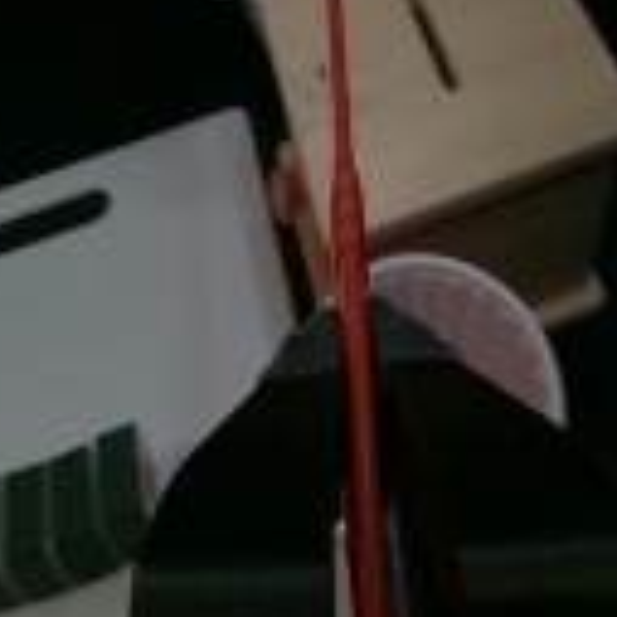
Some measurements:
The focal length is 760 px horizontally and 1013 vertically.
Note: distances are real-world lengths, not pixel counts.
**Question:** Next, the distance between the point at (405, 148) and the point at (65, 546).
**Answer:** About 8 in, straight-line.

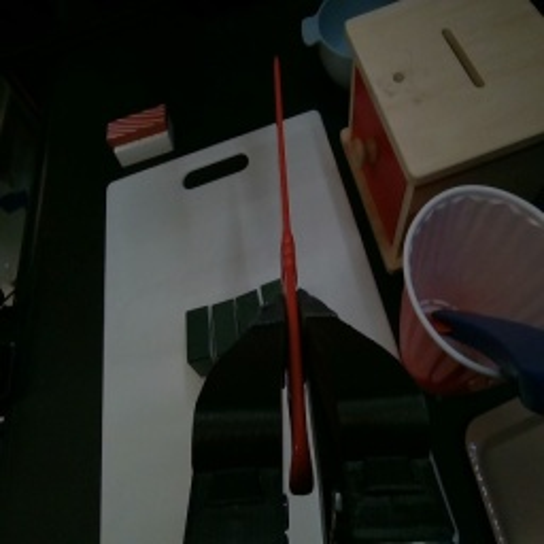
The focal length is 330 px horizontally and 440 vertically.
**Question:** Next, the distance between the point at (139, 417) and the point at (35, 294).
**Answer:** About 7 in, straight-line.

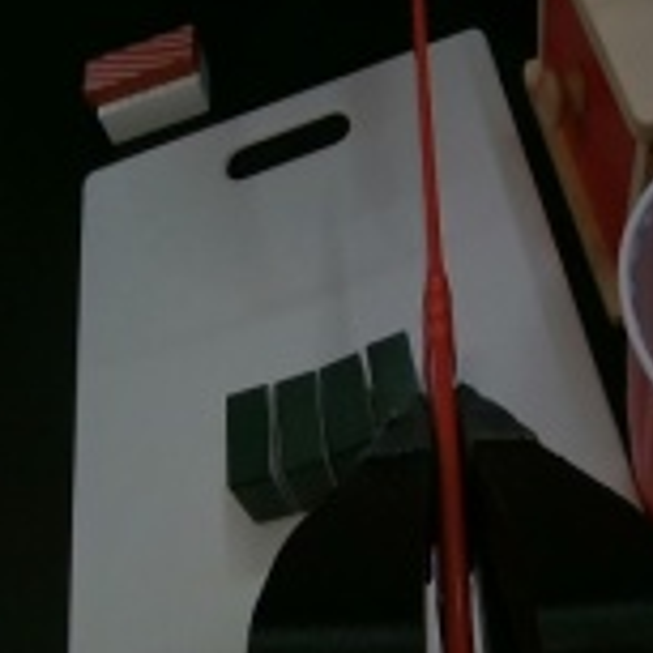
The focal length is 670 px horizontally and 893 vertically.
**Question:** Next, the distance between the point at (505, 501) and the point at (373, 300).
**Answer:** About 11 in, straight-line.

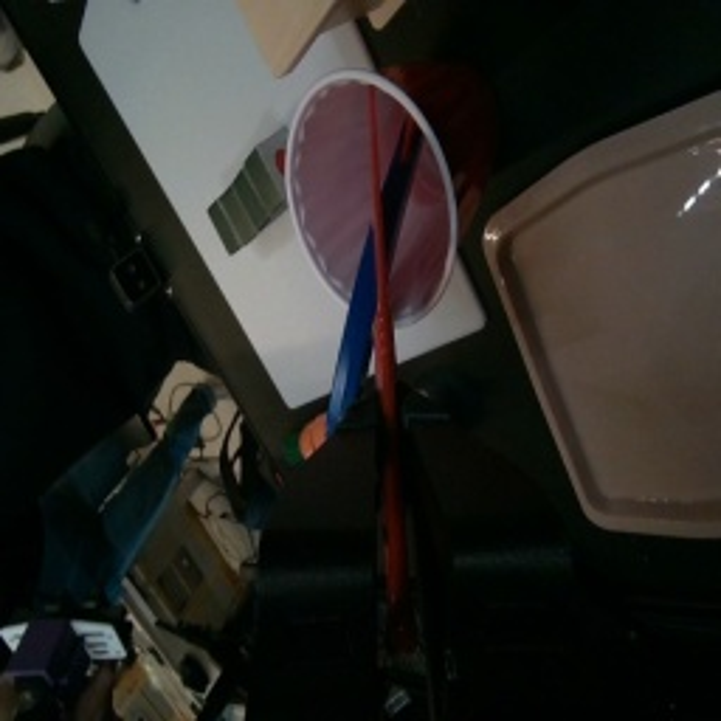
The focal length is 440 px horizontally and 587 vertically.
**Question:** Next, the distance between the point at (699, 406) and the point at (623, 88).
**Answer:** About 6 in, straight-line.

